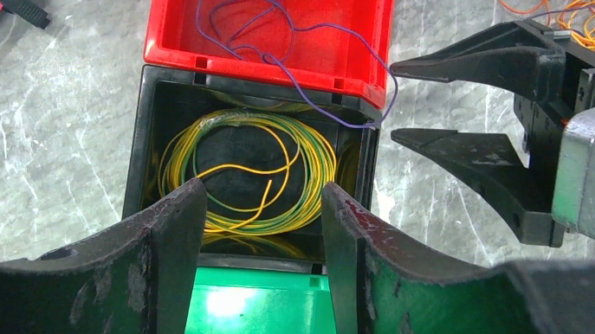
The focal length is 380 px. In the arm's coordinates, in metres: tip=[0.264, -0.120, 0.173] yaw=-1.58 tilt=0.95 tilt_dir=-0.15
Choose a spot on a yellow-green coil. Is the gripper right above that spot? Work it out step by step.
Yellow-green coil: at (258, 166)
Where the gripper would land: (232, 172)
Offset right in the picture ≈ 0.021 m
Offset up in the picture ≈ 0.005 m
Picture right, in the arm's axes = (cos(yaw), sin(yaw)) = (cos(-1.58), sin(-1.58)) = (-0.009, -1.000)
Picture up, in the arm's axes = (-sin(yaw), cos(yaw)) = (1.000, -0.009)
Move = offset right · picture right + offset up · picture up = 0.021 · (-0.009, -1.000) + 0.005 · (1.000, -0.009) = (0.005, -0.021) m
Goal = tip + move = (0.264, -0.120) + (0.005, -0.021) = (0.269, -0.141) m
Length of the move = √(0.005² + (-0.021)²) = 0.022 m
Lined up (within 0.02 m)? 0.022 ≥ 0.02, so no
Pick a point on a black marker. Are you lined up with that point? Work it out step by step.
Black marker: at (20, 6)
Where the gripper would land: (232, 172)
Offset right in the picture ≈ -0.150 m
Offset up in the picture ≈ 0.114 m
Picture right, in the arm's axes = (cos(yaw), sin(yaw)) = (cos(-1.58), sin(-1.58)) = (-0.009, -1.000)
Picture up, in the arm's axes = (-sin(yaw), cos(yaw)) = (1.000, -0.009)
Move = offset right · picture right + offset up · picture up = -0.150 · (-0.009, -1.000) + 0.114 · (1.000, -0.009) = (0.115, 0.149) m
Goal = tip + move = (0.264, -0.120) + (0.115, 0.149) = (0.379, 0.029) m
Length of the move = √(0.115² + 0.149²) = 0.188 m
Lined up (within 0.02 m)? 0.188 ≥ 0.02, so no
